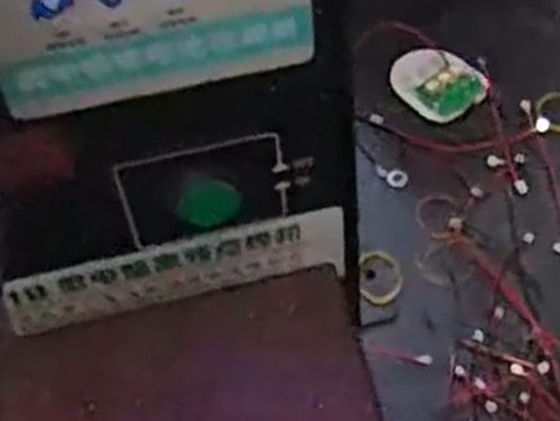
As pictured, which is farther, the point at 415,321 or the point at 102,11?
the point at 415,321

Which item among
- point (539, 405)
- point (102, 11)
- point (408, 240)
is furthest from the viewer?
point (408, 240)

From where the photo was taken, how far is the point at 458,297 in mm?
523

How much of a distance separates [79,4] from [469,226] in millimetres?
294

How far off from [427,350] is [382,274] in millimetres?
53

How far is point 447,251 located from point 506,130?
0.096m

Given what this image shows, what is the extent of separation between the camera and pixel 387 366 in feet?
1.628

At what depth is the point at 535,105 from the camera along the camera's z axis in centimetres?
59.6

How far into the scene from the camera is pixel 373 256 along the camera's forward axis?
0.540 metres

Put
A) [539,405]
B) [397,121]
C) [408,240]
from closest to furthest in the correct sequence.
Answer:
[539,405], [408,240], [397,121]

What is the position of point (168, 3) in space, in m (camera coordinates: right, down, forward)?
(-0.035, -0.067, 0.330)

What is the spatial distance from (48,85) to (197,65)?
5.1 centimetres

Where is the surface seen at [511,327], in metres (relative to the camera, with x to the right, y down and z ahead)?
(0.121, 0.061, 0.508)

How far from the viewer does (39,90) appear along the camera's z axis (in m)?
0.347

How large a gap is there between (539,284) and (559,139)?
10.4 cm

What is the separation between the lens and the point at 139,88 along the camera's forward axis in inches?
13.98

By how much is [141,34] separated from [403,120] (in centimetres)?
29.3

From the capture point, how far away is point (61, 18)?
32.7 centimetres

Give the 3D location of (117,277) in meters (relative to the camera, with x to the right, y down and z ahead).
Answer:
(-0.069, 0.029, 0.434)

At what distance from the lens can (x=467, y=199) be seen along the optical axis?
0.565 metres

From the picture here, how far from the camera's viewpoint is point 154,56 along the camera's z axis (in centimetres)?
34.5

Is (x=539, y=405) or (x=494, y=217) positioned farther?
(x=494, y=217)

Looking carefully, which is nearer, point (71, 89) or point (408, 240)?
point (71, 89)
